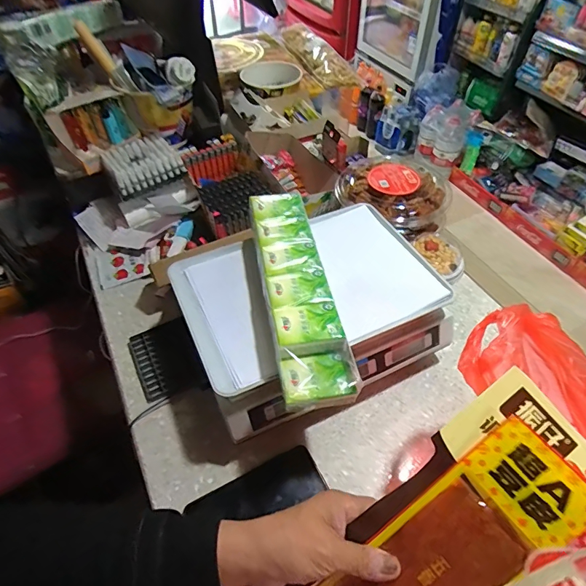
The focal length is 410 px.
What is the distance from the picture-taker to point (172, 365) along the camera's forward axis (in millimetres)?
613

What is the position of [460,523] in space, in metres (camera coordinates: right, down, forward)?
(0.118, 0.162, 0.283)

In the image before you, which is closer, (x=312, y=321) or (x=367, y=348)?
(x=312, y=321)

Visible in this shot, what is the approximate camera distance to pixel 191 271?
588 millimetres

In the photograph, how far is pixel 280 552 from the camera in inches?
11.43

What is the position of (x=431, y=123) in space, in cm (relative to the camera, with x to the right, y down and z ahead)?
(84.1, -102.9, 250.7)

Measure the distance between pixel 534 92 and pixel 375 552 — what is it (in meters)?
2.677

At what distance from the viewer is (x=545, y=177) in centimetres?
231.5

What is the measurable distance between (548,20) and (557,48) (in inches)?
5.73

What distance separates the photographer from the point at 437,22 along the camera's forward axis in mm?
2414

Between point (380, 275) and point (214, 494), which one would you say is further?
point (380, 275)

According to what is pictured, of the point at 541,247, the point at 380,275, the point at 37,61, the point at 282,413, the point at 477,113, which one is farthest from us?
the point at 477,113

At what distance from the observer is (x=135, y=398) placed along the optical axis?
59.2 centimetres

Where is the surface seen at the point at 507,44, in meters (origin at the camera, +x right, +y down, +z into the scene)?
(1.186, -1.369, 2.284)

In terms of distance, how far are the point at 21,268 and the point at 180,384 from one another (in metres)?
1.054

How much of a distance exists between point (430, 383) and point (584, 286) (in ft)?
6.259

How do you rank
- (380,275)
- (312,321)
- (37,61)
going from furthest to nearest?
(37,61) → (380,275) → (312,321)

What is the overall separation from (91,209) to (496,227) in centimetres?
212.5

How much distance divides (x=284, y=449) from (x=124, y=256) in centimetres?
47.4

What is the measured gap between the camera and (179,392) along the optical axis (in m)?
0.583

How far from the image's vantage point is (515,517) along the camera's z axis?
0.273 meters

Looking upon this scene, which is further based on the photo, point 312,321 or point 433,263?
point 433,263

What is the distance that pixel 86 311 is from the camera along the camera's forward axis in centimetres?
112.4
